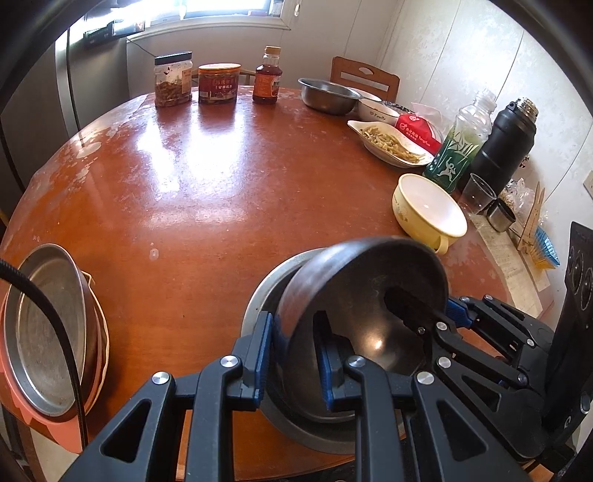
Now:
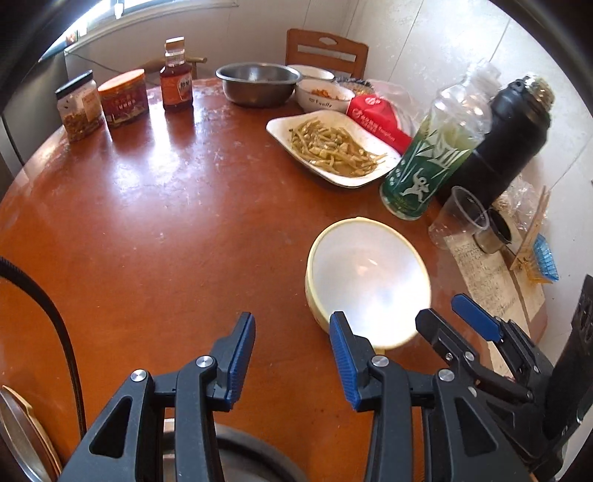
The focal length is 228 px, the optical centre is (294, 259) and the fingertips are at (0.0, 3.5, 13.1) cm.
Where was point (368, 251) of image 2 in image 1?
[423, 199]
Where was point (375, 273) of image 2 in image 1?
[428, 214]
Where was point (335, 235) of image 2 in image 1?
[404, 184]
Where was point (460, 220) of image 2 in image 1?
[477, 200]
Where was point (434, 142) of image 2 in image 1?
[458, 140]
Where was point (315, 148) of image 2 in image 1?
[379, 143]
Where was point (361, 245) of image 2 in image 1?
[419, 194]
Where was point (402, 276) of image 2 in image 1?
[446, 219]
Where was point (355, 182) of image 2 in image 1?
[409, 163]
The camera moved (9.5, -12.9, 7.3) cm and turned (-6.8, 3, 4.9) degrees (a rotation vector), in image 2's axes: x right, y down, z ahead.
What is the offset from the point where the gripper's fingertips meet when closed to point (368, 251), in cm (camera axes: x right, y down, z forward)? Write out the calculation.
Match in image 1: (423, 199)
Lens distortion: too large to triangulate
Estimated depth ≈ 20.5 cm
Right of the camera ≈ 6.9 cm
Down from the camera ≈ -0.7 cm
Offset = (right, down, depth) - fingertips = (6.9, -0.7, 20.5) - (0.0, 3.5, 13.1) = (6.9, -4.2, 7.4) cm
Between the fingers? no
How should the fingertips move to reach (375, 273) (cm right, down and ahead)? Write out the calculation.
Match in image 1: (428, 214)
Lens distortion: too large to triangulate
Estimated depth ≈ 21.1 cm
Right of the camera ≈ 7.8 cm
Down from the camera ≈ 1.4 cm
Offset = (right, down, depth) - fingertips = (7.8, 1.4, 21.1) - (0.0, 3.5, 13.1) = (7.8, -2.1, 8.0) cm
Between the fingers? no
